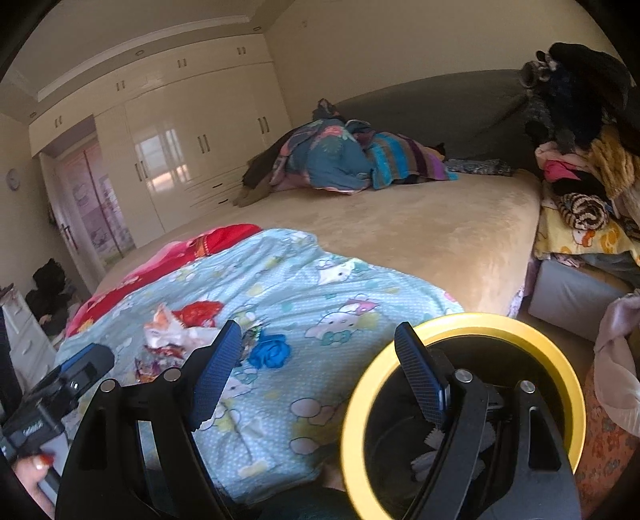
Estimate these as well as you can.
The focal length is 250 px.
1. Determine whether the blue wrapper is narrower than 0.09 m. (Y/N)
Y
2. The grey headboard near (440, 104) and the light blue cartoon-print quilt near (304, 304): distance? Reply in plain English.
Around 1.517 m.
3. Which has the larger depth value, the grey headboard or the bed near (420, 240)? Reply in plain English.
I think the grey headboard.
